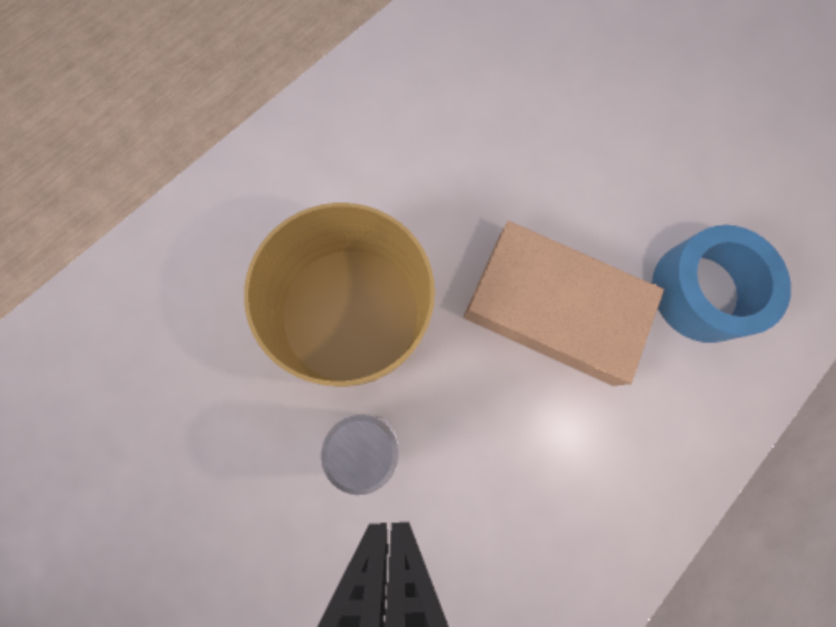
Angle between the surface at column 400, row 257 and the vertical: 5 deg
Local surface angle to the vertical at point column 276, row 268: 4 deg
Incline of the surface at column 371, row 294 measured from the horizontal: 0 deg
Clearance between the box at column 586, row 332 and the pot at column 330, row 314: 4.0 centimetres
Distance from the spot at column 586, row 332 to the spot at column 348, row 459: 25.7 centimetres
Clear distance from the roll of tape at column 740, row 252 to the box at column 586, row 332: 1.1 centimetres
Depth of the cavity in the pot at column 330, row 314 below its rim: 9.1 centimetres
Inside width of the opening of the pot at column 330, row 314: 14.7 centimetres
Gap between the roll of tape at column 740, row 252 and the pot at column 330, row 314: 24.5 centimetres
